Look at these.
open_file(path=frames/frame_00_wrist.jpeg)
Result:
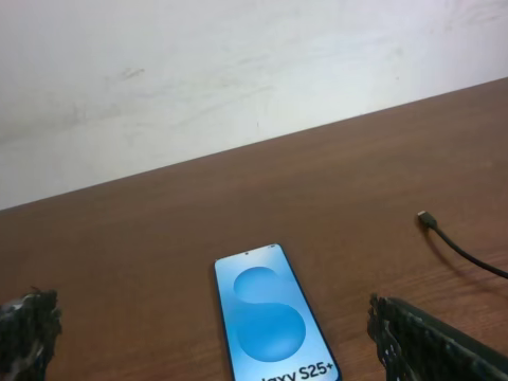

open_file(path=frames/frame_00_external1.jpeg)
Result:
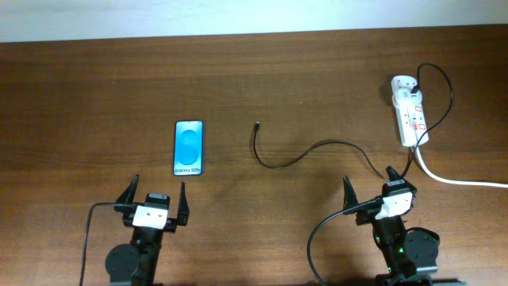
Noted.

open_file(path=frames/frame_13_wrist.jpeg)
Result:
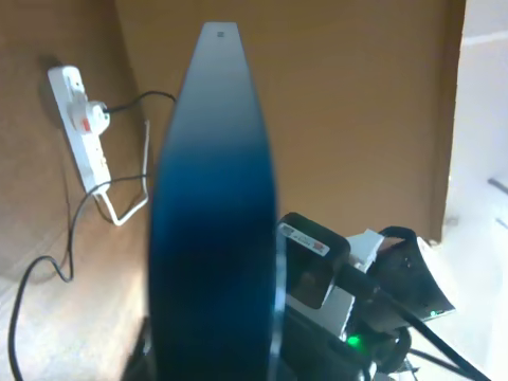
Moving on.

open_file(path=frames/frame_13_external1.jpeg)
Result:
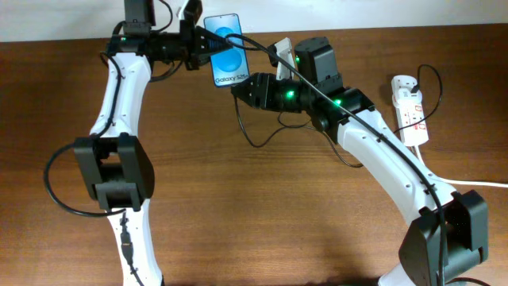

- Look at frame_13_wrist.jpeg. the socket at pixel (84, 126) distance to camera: 495 mm
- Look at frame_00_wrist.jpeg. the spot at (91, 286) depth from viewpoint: 372 mm
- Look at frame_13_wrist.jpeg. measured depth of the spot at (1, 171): 365 mm
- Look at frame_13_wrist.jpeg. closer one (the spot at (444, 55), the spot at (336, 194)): the spot at (444, 55)
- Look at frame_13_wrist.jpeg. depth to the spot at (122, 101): 765 mm
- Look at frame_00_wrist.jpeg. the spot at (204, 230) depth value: 430 mm
